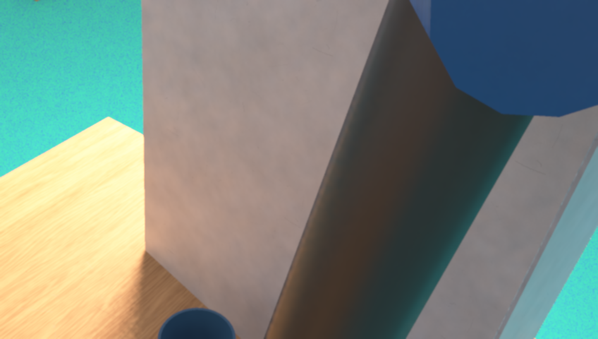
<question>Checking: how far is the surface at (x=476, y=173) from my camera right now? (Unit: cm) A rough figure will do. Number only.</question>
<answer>27</answer>
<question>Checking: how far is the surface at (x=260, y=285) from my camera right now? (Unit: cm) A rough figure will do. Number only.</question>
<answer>75</answer>
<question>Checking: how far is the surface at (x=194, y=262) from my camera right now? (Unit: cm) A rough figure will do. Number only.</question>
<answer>84</answer>
